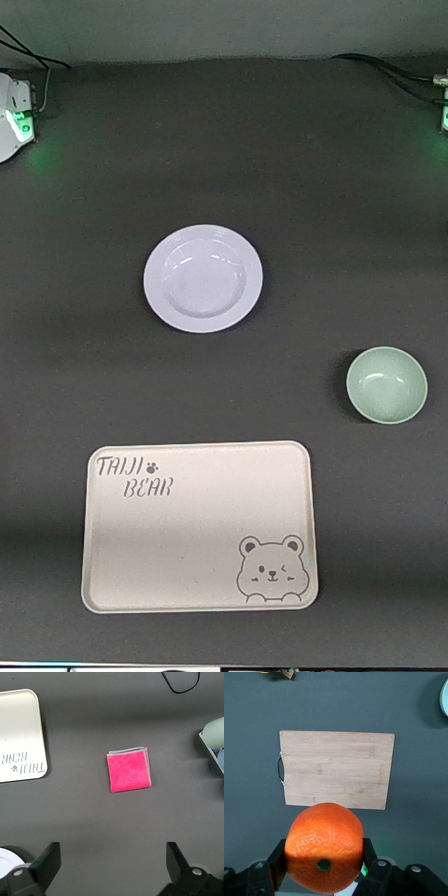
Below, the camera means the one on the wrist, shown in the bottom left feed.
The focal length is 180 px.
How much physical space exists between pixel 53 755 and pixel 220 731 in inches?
18.30

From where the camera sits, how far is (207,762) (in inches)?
20.78

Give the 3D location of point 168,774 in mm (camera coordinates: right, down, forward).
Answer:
(172, -28, 539)

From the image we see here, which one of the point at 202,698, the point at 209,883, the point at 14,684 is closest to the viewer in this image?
the point at 209,883

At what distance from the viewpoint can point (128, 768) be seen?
1.740 feet

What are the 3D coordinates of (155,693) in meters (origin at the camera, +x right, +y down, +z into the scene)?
(0.128, -0.270, 0.529)

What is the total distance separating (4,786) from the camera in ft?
1.92

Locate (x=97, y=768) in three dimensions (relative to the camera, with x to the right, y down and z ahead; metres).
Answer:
(-0.043, -0.046, 0.556)

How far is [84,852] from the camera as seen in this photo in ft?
1.89

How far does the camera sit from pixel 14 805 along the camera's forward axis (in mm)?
587

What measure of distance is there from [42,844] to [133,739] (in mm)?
439

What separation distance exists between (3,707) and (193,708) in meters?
0.57

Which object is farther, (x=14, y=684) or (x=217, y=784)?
(x=14, y=684)

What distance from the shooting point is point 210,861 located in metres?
0.54

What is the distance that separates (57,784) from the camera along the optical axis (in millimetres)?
570

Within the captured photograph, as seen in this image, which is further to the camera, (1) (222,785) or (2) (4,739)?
(2) (4,739)

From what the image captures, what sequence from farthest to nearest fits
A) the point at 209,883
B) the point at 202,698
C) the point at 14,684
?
the point at 14,684
the point at 202,698
the point at 209,883

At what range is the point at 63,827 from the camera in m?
0.58

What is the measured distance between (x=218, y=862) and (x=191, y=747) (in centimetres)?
36.6

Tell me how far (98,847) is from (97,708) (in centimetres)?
42.7

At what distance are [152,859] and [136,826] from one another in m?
0.11

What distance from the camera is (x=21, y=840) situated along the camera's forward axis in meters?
0.59

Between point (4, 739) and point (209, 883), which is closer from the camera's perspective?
point (209, 883)
